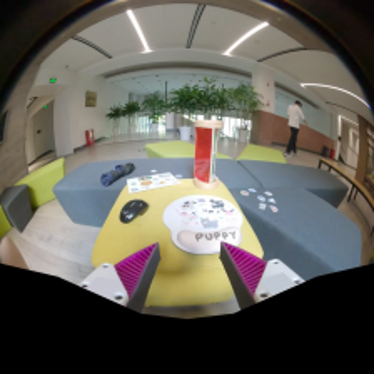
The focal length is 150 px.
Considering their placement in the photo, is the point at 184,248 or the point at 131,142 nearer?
the point at 184,248

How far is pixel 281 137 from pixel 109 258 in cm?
591.7

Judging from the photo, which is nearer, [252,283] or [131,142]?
[252,283]

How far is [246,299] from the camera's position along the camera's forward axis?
6.6 centimetres

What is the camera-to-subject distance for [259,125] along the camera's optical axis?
4.05m

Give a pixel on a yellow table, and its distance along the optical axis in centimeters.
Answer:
(167, 276), 24.9 centimeters

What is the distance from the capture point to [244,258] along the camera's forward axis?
111 mm

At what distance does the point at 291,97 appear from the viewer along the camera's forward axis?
15.534ft

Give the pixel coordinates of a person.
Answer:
[296, 125]

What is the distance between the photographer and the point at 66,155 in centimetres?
332.1

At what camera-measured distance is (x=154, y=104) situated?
5.15 meters

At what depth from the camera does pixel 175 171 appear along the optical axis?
2.729 ft

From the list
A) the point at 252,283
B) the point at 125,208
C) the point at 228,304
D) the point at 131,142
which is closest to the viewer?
the point at 252,283

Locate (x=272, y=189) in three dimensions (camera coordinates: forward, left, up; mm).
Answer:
(642, -429, -14)

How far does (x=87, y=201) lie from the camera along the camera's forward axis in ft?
2.37

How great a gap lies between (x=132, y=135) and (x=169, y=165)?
505.1 centimetres

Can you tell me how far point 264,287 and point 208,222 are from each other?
1.020ft

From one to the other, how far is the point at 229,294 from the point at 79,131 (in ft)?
18.03

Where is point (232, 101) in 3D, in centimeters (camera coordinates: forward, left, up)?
(362.4, -134.6, 252.8)

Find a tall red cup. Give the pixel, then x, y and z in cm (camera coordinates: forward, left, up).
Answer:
(202, 154), at (51.4, -5.6, 11.6)

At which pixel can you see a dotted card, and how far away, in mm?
(259, 198), 573 mm
